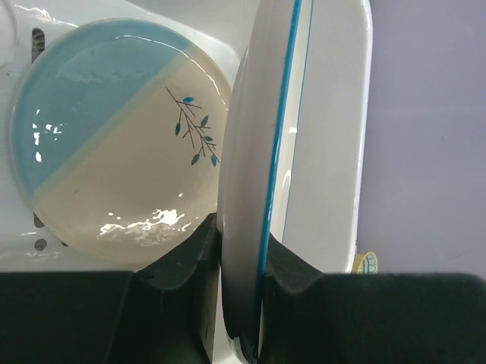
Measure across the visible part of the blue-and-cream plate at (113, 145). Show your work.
Actual span ≈ 19.6 cm
Opposite edges: (100, 256), (132, 19)
Apparent span = sqrt((132 - 100)^2 + (256 - 19)^2) = 239 px
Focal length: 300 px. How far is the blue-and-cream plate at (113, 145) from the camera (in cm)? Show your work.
Distance from the camera = focal length * actual span / apparent span = 300 * 19.6 / 239 = 24.6 cm
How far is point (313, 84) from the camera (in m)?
0.29
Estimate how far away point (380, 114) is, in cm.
66.1
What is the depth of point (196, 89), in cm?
28.8
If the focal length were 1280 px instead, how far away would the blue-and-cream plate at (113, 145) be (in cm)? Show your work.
Distance from the camera = focal length * actual span / apparent span = 1280 * 19.6 / 239 = 105.0 cm
